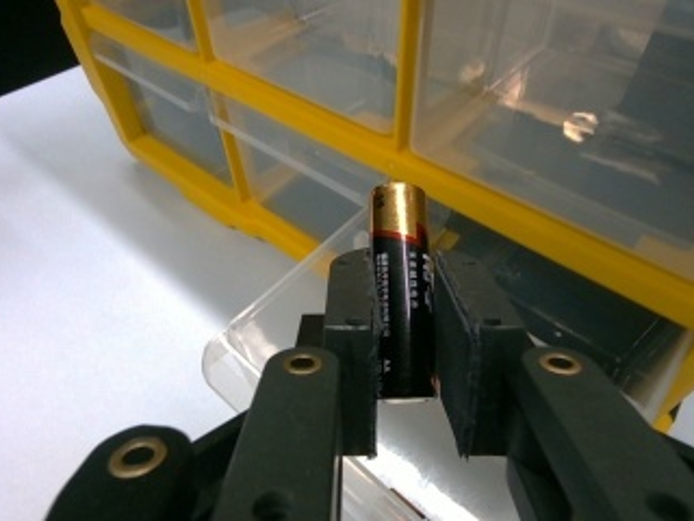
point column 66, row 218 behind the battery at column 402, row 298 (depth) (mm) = 255
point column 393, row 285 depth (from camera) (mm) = 88
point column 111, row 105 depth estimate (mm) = 340
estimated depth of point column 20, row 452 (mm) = 233
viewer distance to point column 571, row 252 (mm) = 154
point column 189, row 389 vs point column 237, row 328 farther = point column 189, row 389
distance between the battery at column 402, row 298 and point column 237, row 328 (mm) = 84
